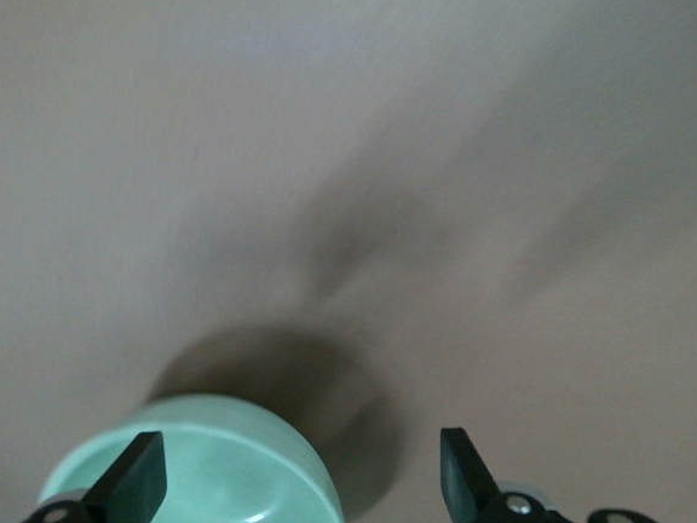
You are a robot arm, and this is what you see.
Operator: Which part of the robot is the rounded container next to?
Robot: The left gripper finger
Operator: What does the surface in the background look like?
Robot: It is a plain, pale greyish surface with soft shadows across it.
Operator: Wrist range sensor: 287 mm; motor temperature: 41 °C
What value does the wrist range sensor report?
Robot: 287 mm
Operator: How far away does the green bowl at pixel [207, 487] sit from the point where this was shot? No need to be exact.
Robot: Maybe 24 cm.
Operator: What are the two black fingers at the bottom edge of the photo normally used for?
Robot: Gripping and holding objects
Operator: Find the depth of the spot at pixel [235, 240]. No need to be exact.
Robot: That's 21 cm.
